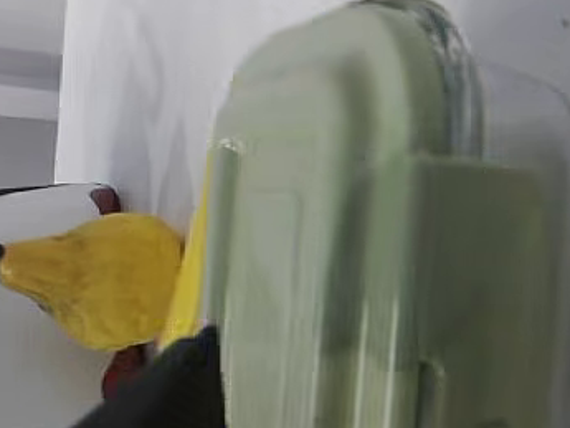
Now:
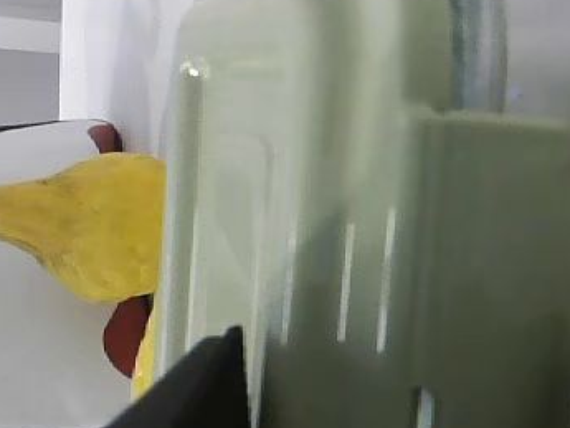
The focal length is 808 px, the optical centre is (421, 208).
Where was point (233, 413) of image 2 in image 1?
on the gripper
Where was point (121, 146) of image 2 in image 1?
[119, 207]
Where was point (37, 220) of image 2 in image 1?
[51, 273]
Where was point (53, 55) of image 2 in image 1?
[46, 121]
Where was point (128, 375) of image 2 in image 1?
hidden
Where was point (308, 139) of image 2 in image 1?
[319, 196]
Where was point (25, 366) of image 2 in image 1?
[30, 409]
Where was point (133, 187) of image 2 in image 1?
[138, 244]
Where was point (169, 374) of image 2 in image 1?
on the gripper
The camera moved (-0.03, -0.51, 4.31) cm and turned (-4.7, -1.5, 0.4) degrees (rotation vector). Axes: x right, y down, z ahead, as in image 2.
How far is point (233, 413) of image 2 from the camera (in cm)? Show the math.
Match in image 1: it moves with the camera, so can't triangulate
Depth by eye ≈ 11.0 cm
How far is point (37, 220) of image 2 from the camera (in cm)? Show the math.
Match in image 1: (51, 273)
Lens distortion: small
Corrected for the turn = (51, 273) rotated by (4.7, 1.5, -0.4) degrees = (78, 209)
Shift in x = 78 − 37 = 41 px
Pixels from centre = 78 − 421 = -343 px
Depth = (focal length × move right − pixels from centre × move ahead) / shift = (808 × (-0.03) − (-343) × 4.31) / 41 = (-24.24 − (-1478.33)) / 41 = 1454.09 / 41 = 35.5 cm
